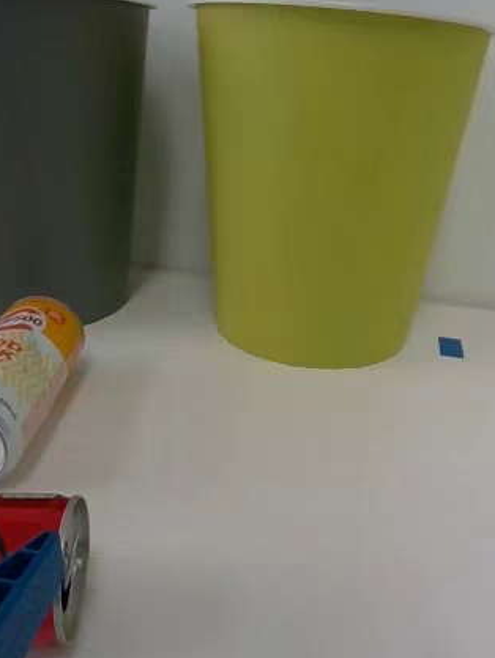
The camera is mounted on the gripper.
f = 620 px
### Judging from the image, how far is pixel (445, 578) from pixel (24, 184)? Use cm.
35.1 centimetres.

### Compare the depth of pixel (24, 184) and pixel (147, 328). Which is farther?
Pixel (147, 328).

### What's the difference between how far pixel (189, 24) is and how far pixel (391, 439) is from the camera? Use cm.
15.3 centimetres.

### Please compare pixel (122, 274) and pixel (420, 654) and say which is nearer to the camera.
Pixel (420, 654).

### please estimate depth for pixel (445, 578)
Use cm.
26.4 centimetres.

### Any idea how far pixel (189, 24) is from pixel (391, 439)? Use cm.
37.5 centimetres.

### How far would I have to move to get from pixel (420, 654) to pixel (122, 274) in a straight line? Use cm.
38.1 centimetres.

